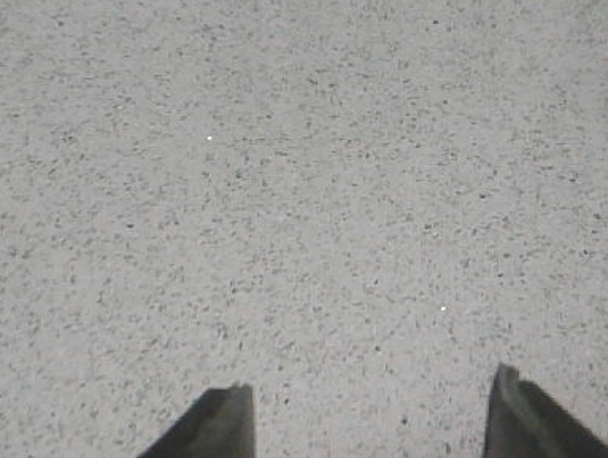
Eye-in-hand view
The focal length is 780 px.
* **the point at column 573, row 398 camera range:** 0.306 m
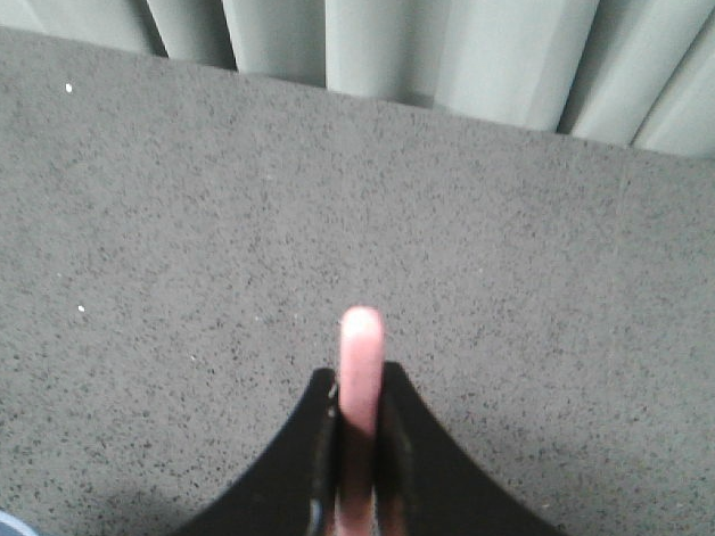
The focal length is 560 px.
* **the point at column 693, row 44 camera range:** 0.352 m
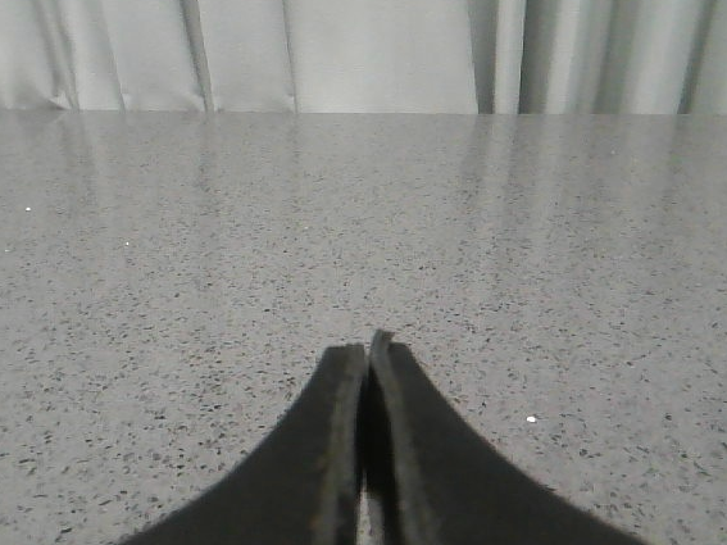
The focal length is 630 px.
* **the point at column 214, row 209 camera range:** 0.417 m
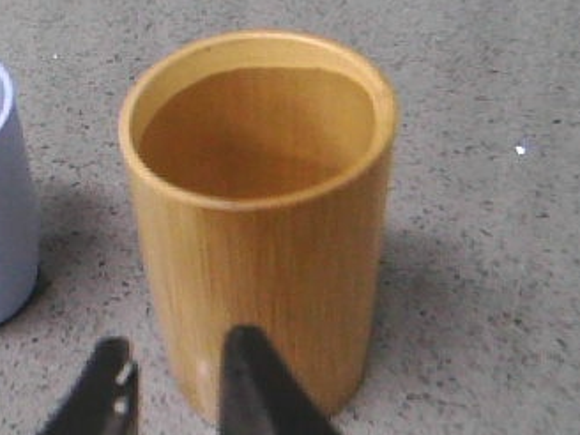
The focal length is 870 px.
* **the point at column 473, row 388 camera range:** 0.345 m
